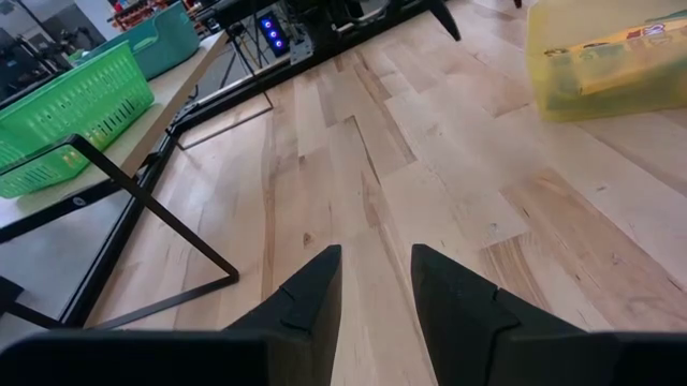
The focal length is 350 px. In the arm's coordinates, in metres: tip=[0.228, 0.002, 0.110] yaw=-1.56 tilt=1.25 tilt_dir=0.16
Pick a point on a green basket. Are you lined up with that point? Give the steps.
Green basket: at (91, 102)
Where the gripper would land, going straight down: below the image
Error right in the image ≈ -0.217 m
Error up in the image ≈ 0.193 m
Image right, in the arm's axes = (cos(yaw), sin(yaw)) = (cos(-1.56), sin(-1.56)) = (0.011, -1.000)
Image up, in the arm's axes = (-sin(yaw), cos(yaw)) = (1.000, 0.011)
Move = error right × image right + error up × image up = -0.217 × (0.011, -1.000) + 0.193 × (1.000, 0.011) = (0.191, 0.219) m
Goal = tip + move = (0.228, 0.002) + (0.191, 0.219) = (0.419, 0.221) m
Length of the move = √(0.191² + 0.219²) = 0.291 m
Lined up (within 0.02 m)? 0.291 ≥ 0.02, so no
